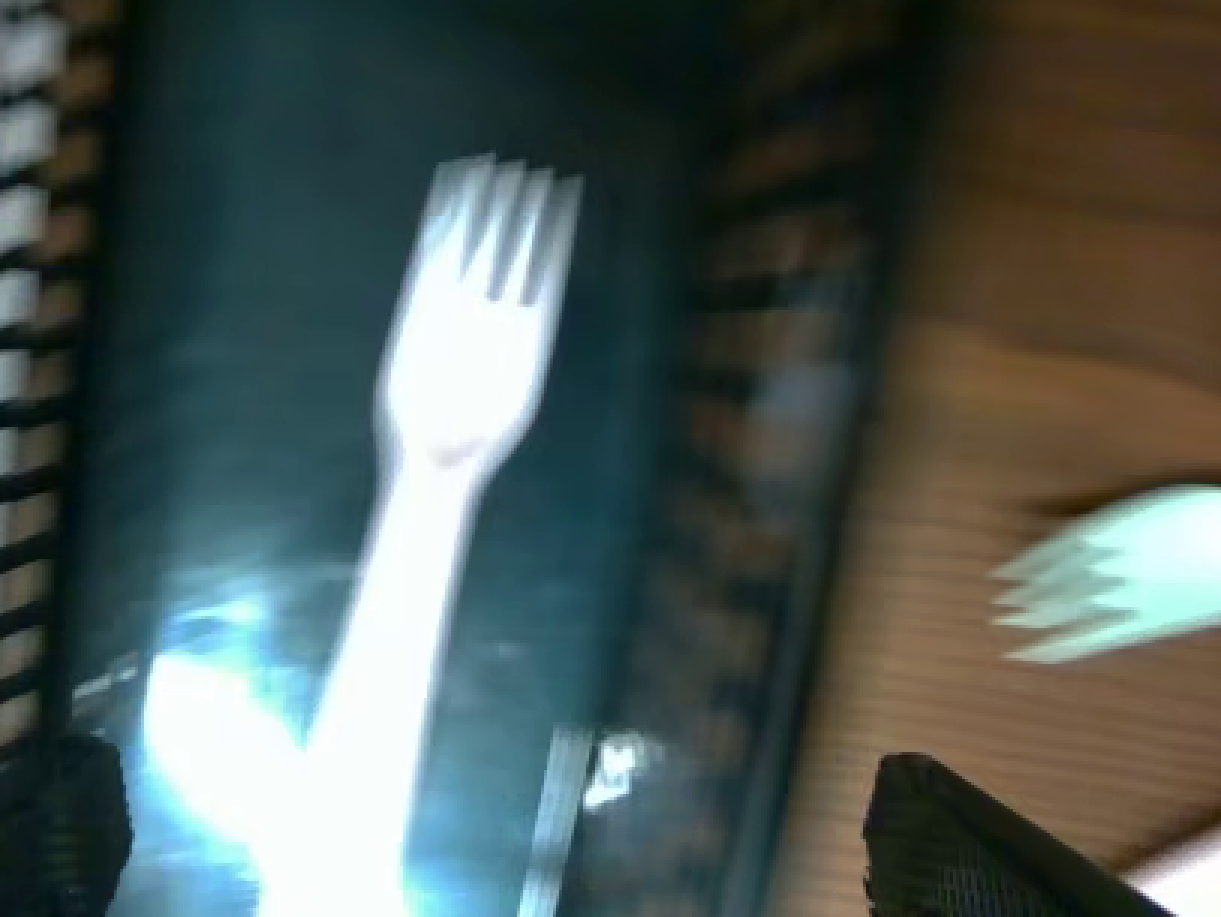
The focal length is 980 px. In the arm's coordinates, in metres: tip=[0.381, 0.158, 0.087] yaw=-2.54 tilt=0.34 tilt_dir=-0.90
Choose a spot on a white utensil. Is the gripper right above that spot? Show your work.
White utensil: at (1192, 557)
Where the gripper would land: (503, 609)
Gap right in the picture: about 0.131 m
Gap up in the picture: about 0.010 m
Picture right, in the arm's axes = (cos(yaw), sin(yaw)) = (cos(-2.54), sin(-2.54)) = (-0.824, -0.566)
Picture up, in the arm's axes = (-sin(yaw), cos(yaw)) = (0.566, -0.824)
Move = gap right * picture right + gap up * picture up = 0.131 * (-0.824, -0.566) + 0.010 * (0.566, -0.824) = (-0.102, -0.082) m
Goal = tip + move = (0.381, 0.158) + (-0.102, -0.082) = (0.279, 0.076) m
Distance to move = sqrt((-0.102)^2 + (-0.082)^2) = 0.131 m
Lined up (within 0.02 m)? 0.131 >= 0.02, so no
